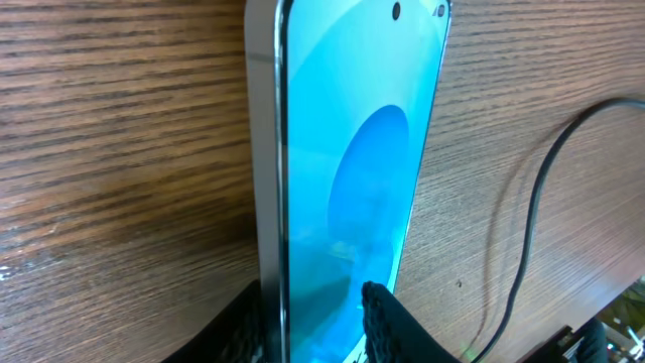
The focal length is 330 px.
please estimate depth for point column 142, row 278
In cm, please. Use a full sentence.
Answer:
In camera coordinates, point column 142, row 278 has a depth of 8.9 cm.
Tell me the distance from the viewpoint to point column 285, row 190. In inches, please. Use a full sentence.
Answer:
The distance between the lens and point column 285, row 190 is 2.9 in.
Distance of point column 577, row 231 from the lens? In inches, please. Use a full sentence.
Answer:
The distance between the lens and point column 577, row 231 is 10.7 in.
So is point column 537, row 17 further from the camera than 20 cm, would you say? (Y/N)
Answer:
N
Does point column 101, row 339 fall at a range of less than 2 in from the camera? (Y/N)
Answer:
N
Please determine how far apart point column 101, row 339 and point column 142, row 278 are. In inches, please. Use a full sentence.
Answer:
Point column 101, row 339 and point column 142, row 278 are 0.9 in apart.
